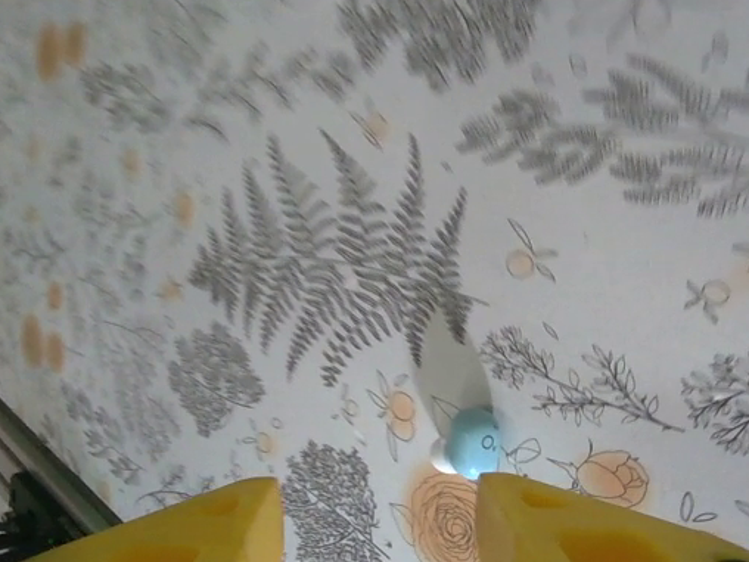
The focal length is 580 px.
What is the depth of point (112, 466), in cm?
34.7
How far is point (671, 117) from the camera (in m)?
0.145
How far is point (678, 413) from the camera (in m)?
0.147
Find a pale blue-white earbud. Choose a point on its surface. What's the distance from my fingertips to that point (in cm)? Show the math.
Where the fingertips would meet: pixel (380, 503), depth: about 9.3 cm
Pale blue-white earbud: pixel (468, 453), depth: about 17.2 cm
Ahead = object depth - fingertip depth = 17.2 - 9.3 = 7.9 cm
Right of the fingertips: about 2.7 cm
Down from the fingertips: about 1.5 cm
Straight-line distance = sqrt(ahead^2 + right^2 + down^2) = sqrt(7.9^2 + 2.7^2 + 1.5^2) = 8.5 cm
